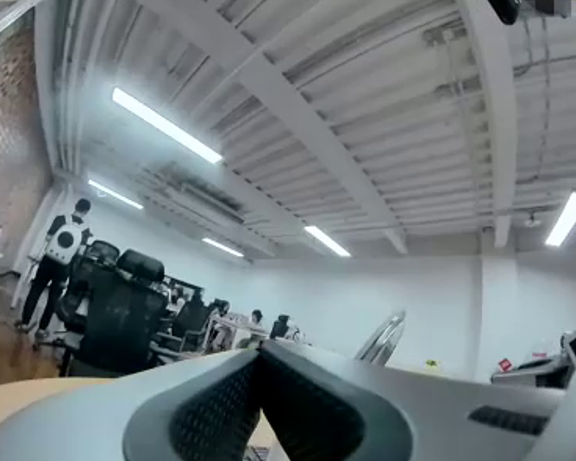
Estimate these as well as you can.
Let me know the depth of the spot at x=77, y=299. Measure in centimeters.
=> About 162.3 centimeters from the camera.
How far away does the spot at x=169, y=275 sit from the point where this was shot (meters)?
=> 4.259 meters from the camera.
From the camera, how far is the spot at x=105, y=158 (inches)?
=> Roughly 126.6 inches from the viewpoint.
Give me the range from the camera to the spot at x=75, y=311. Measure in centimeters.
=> 156.1 centimeters from the camera.
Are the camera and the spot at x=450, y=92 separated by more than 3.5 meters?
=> no
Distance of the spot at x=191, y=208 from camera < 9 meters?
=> yes
